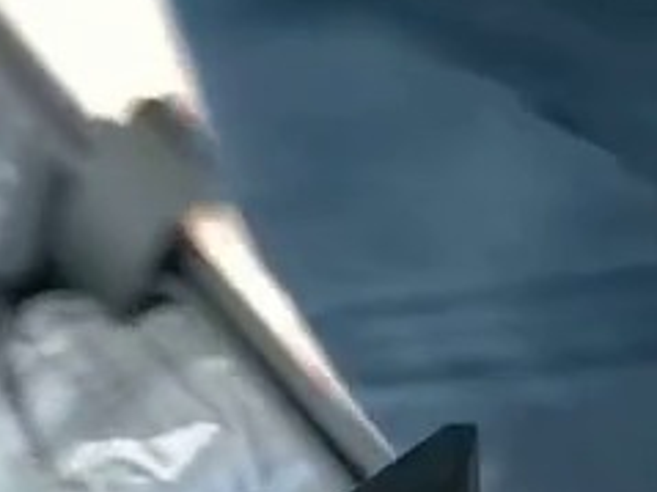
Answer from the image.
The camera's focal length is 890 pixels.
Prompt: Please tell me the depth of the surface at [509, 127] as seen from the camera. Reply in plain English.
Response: Roughly 15.4 cm from the viewpoint.

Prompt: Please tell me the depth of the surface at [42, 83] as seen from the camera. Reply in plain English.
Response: Roughly 22.4 cm from the viewpoint.

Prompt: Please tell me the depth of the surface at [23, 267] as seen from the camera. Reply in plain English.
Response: Roughly 58.7 cm from the viewpoint.

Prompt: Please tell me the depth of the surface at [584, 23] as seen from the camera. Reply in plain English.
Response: Roughly 14.2 cm from the viewpoint.

